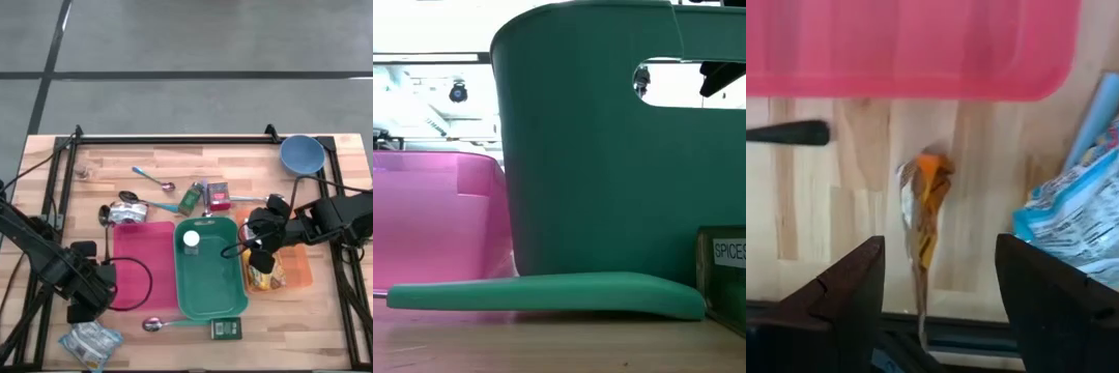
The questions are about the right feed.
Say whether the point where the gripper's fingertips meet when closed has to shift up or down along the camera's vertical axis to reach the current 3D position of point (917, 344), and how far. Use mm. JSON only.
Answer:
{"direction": "down", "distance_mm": 108}

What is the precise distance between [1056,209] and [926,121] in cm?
10.1

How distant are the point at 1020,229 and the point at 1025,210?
1.2cm

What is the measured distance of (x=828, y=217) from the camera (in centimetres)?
25.5

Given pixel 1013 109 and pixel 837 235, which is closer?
pixel 1013 109

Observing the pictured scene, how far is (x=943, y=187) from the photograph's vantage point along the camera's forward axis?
241 mm

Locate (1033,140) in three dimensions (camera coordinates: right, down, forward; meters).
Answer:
(0.070, -0.032, 0.238)

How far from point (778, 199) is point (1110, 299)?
238mm

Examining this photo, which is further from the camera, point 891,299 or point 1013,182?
point 891,299

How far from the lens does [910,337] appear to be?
276 millimetres

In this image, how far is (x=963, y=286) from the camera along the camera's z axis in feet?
0.924

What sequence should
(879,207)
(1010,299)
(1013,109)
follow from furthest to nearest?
(879,207) > (1013,109) > (1010,299)

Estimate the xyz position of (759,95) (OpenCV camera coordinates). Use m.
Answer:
(-0.118, -0.062, 0.222)

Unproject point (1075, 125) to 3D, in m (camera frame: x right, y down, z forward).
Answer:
(0.097, -0.042, 0.234)

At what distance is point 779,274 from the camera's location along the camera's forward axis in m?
0.274

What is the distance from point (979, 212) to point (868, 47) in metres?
0.140

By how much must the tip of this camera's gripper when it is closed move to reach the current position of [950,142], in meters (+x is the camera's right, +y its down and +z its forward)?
(0.009, -0.051, 0.127)

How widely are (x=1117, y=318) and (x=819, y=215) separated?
0.229 metres

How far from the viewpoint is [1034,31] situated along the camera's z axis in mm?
212

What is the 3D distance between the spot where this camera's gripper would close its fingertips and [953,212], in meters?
0.147

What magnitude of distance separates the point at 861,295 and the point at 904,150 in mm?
173

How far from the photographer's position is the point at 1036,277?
0.079m

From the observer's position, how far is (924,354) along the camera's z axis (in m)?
0.261

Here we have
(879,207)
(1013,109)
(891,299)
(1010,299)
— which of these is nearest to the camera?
(1010,299)

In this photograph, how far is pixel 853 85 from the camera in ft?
0.725

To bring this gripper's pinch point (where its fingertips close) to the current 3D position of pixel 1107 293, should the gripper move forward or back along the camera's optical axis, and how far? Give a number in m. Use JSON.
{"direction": "back", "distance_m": 0.041}

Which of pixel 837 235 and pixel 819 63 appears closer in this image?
pixel 819 63
